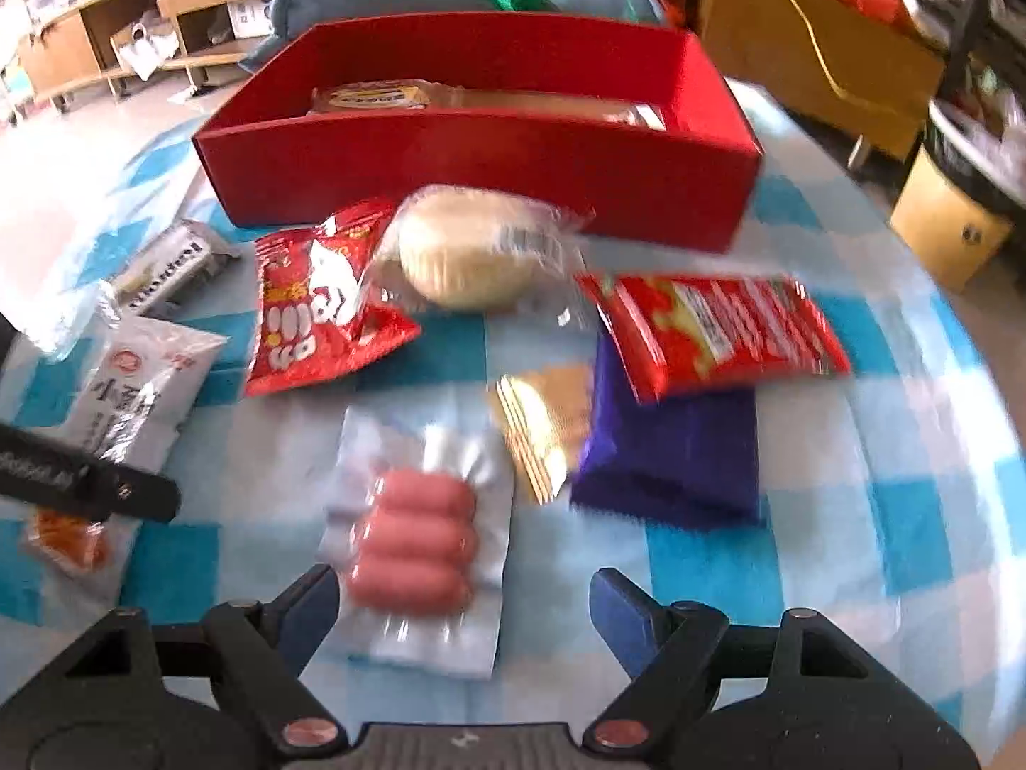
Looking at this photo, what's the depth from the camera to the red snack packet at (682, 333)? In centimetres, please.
18.7 centimetres
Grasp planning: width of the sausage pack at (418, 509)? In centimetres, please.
6.8 centimetres
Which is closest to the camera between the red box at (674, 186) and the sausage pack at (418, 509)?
the sausage pack
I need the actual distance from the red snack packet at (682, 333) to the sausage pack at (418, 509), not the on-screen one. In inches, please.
4.7 inches
